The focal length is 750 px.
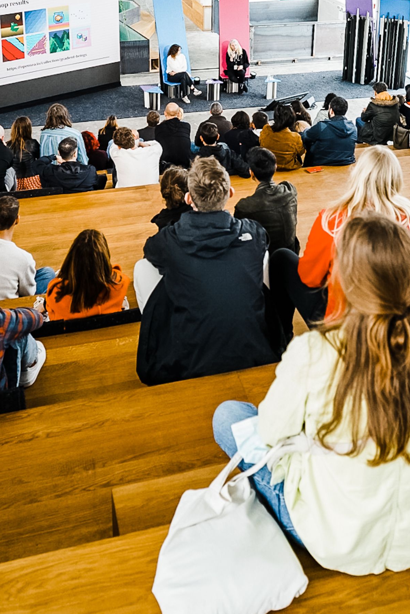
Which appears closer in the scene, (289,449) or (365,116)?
(289,449)

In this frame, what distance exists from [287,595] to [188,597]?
29 cm

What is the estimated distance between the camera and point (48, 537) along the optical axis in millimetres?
2707

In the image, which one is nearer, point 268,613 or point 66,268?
point 268,613

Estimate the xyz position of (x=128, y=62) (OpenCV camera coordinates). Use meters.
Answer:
(-1.51, -4.79, 14.55)

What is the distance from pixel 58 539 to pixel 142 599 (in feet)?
2.00

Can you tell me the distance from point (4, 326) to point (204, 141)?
451cm

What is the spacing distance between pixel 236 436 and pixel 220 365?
3.95ft

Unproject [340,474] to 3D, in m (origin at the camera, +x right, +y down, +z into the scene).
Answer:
(0.35, 0.43, 1.94)

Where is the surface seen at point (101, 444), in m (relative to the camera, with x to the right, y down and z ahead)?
(-0.42, 0.56, 3.11)

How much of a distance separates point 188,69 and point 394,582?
1220 centimetres

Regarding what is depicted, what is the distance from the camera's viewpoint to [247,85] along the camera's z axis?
1382 centimetres

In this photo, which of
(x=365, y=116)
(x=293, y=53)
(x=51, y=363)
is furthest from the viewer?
(x=293, y=53)

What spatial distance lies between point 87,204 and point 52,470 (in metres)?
4.06

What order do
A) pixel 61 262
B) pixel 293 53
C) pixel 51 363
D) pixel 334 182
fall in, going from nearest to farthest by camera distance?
1. pixel 51 363
2. pixel 61 262
3. pixel 334 182
4. pixel 293 53

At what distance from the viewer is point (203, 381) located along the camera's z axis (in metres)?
3.35

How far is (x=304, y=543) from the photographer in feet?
7.20

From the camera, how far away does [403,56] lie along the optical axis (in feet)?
44.2

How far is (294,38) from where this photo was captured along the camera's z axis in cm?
1542

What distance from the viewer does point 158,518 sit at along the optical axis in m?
2.59

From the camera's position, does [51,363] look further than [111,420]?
Yes

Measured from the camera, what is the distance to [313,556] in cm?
220

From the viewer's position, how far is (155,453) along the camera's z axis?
3.05 meters
